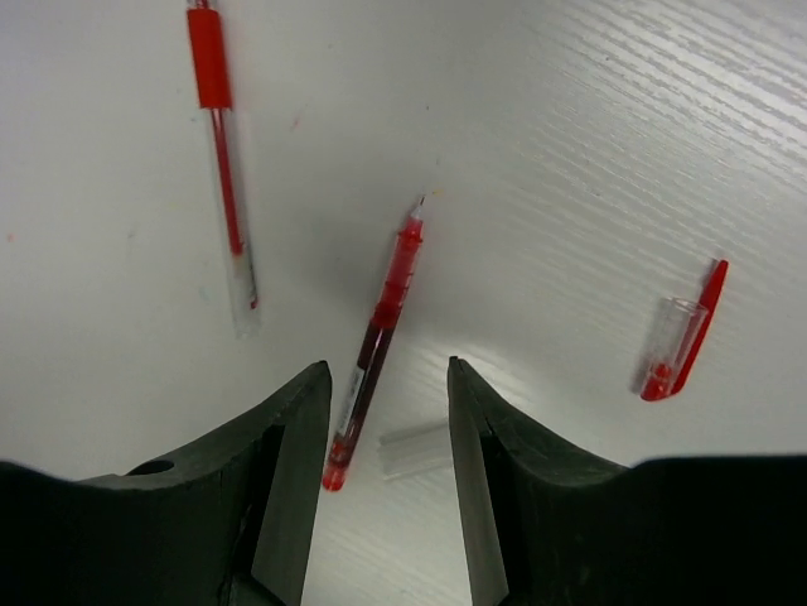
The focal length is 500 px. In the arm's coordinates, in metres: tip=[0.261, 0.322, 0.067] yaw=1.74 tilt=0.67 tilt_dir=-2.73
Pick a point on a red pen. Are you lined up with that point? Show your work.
Red pen: pixel (410, 236)
Going straight down, the gripper lands at: (410, 337)
Gap right in the picture ≈ 0.002 m
Gap up in the picture ≈ 0.037 m
Picture right, in the arm's axes = (cos(yaw), sin(yaw)) = (cos(1.74), sin(1.74)) = (-0.168, 0.986)
Picture up, in the arm's axes = (-sin(yaw), cos(yaw)) = (-0.986, -0.168)
Move = gap right × picture right + gap up × picture up = 0.002 × (-0.168, 0.986) + 0.037 × (-0.986, -0.168) = (-0.037, -0.004) m
New position = tip + move = (0.261, 0.322) + (-0.037, -0.004) = (0.224, 0.318) m
Distance to move = √((-0.037)² + (-0.004)²) = 0.037 m
Lined up (within 0.02 m)? 0.037 ≥ 0.02, so no
